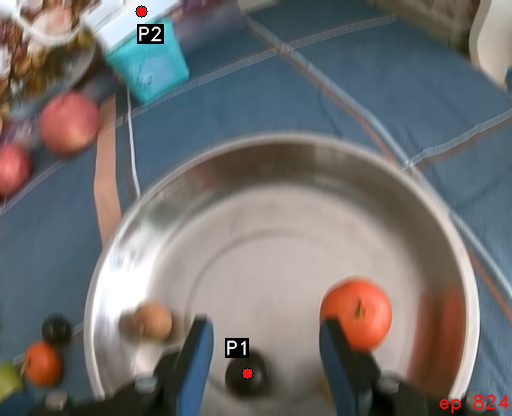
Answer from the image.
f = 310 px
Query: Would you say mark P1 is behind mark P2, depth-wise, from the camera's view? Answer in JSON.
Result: {"estimate": false}
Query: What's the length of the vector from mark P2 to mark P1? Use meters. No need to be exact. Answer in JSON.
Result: {"estimate_m": 0.35}
